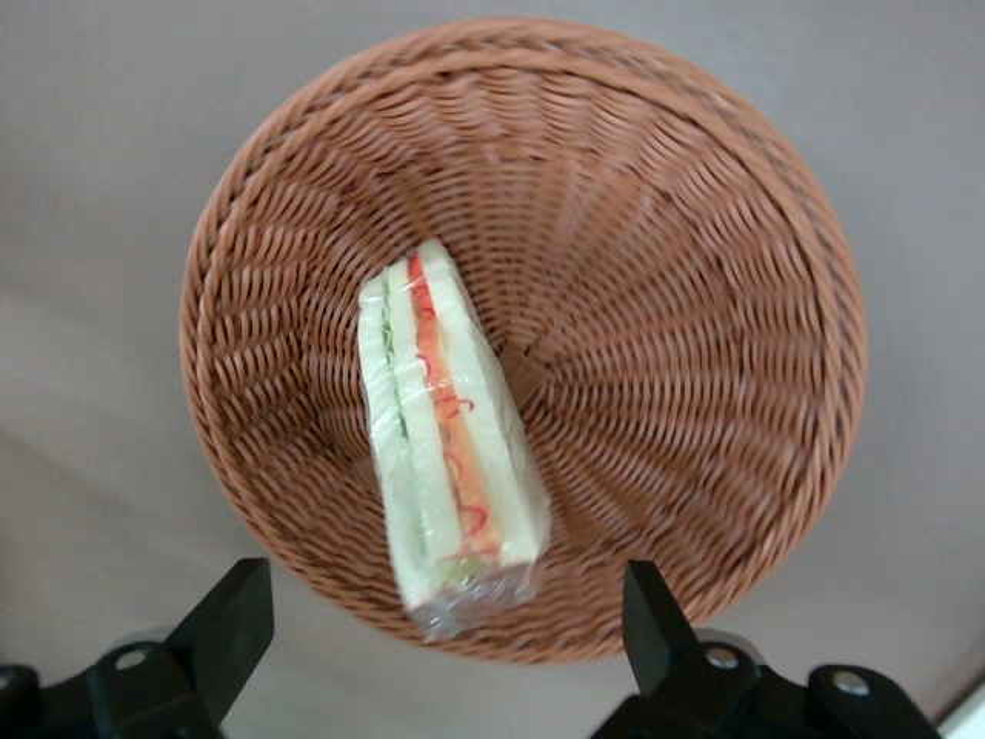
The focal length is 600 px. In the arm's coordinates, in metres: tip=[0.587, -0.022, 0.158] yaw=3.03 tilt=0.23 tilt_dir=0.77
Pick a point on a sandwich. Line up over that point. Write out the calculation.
Sandwich: at (448, 447)
Spot straight below the gripper: (479, 486)
Error right in the image: about -0.013 m
Error up in the image: about 0.008 m
Image right, in the arm's axes = (cos(yaw), sin(yaw)) = (cos(3.03), sin(3.03)) = (-0.994, 0.111)
Image up, in the arm's axes = (-sin(yaw), cos(yaw)) = (-0.111, -0.994)
Move = error right * image right + error up * image up = -0.013 * (-0.994, 0.111) + 0.008 * (-0.111, -0.994) = (0.012, -0.009) m
Target = tip + move = (0.587, -0.022) + (0.012, -0.009) = (0.599, -0.031) m
Length of the move = sqrt(0.012^2 + (-0.009)^2) = 0.015 m
Already lined up (within 0.02 m)? 0.015 < 0.02, so yes
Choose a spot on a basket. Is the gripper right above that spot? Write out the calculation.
Basket: at (662, 308)
Spot straight below the gripper: (479, 486)
Error right in the image: about 0.070 m
Error up in the image: about 0.040 m
Image right, in the arm's axes = (cos(yaw), sin(yaw)) = (cos(3.03), sin(3.03)) = (-0.994, 0.111)
Image up, in the arm's axes = (-sin(yaw), cos(yaw)) = (-0.111, -0.994)
Move = error right * image right + error up * image up = 0.070 * (-0.994, 0.111) + 0.040 * (-0.111, -0.994) = (-0.074, -0.032) m
Target = tip + move = (0.587, -0.022) + (-0.074, -0.032) = (0.513, -0.054) m
Length of the move = sqrt((-0.074)^2 + (-0.032)^2) = 0.081 m
Lined up (within 0.02 m)? 0.081 >= 0.02, so no
